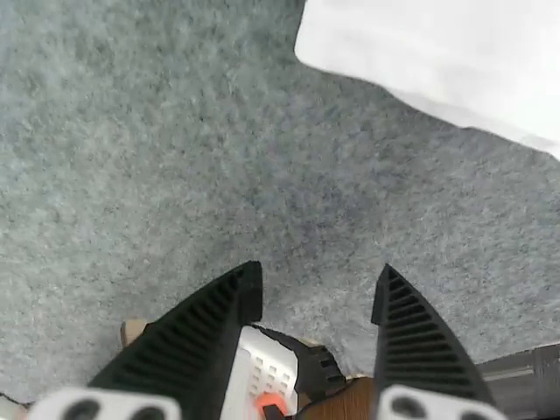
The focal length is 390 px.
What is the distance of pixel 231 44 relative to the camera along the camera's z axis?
167 mm

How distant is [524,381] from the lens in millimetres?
1465

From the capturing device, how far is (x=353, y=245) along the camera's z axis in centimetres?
21.5

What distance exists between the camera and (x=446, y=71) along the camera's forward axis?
0.147 meters

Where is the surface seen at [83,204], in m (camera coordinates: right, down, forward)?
(-0.110, -0.003, 0.212)

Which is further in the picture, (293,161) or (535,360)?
(535,360)

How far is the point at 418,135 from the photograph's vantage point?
0.600 feet

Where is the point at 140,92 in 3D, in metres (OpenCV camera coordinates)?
(-0.067, -0.053, 0.179)

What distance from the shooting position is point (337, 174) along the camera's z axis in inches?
7.65

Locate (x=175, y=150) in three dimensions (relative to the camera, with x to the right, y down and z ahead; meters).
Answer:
(-0.055, -0.029, 0.193)

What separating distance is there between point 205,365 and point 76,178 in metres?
0.154

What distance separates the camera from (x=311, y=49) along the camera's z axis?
0.471 feet

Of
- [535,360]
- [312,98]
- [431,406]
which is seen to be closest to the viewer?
[431,406]

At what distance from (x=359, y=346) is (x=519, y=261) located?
10.7 cm

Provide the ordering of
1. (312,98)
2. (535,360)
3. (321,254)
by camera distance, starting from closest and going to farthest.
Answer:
(312,98) < (321,254) < (535,360)

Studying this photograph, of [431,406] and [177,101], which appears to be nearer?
[431,406]

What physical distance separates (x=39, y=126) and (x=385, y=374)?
19.0cm

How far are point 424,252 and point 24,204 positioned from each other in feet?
0.720

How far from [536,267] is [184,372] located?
206 millimetres

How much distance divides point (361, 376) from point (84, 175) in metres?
0.216

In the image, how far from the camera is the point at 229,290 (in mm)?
116

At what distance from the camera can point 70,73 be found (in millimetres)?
176

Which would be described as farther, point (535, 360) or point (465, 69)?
point (535, 360)
